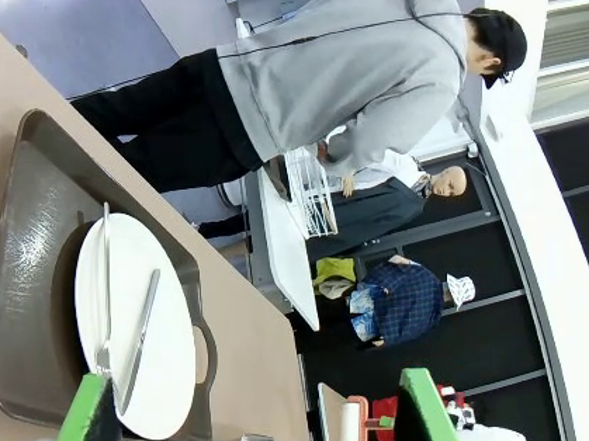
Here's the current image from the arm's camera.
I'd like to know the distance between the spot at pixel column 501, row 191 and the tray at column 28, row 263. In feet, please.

Roughly 13.7 feet in a straight line.

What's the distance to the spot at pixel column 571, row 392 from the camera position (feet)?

About 10.6 feet.

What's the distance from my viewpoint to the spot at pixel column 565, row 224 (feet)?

12.2 feet, roughly.

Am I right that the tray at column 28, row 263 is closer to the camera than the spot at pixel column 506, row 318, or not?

yes

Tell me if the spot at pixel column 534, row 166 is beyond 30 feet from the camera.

no

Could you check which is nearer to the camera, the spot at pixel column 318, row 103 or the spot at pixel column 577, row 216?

The spot at pixel column 318, row 103 is in front.

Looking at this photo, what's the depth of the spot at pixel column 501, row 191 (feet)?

Somewhere near 13.4 feet.

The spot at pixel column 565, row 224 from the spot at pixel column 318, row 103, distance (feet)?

Roughly 10.7 feet.

